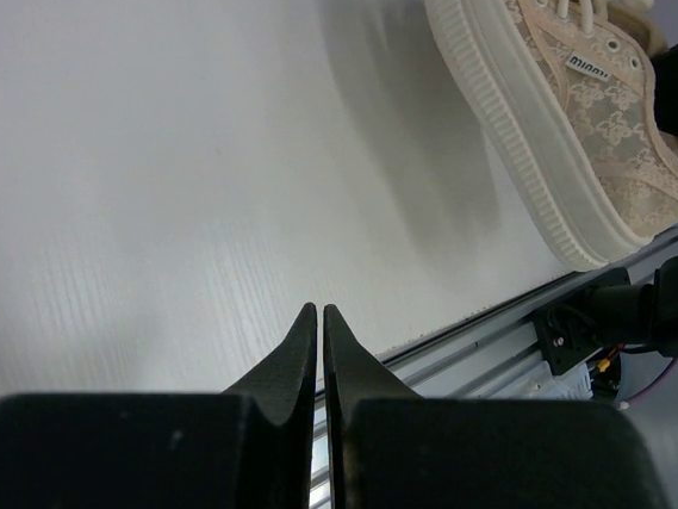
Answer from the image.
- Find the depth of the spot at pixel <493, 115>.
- From where the picture was taken, the spot at pixel <493, 115> is about 28.3 cm away.
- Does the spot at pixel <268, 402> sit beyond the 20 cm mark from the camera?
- no
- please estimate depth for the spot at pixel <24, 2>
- The spot at pixel <24, 2> is at a depth of 25.0 cm.
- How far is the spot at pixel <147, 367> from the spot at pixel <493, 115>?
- As the crow flies, the spot at pixel <147, 367> to the spot at pixel <493, 115> is 25.0 cm.
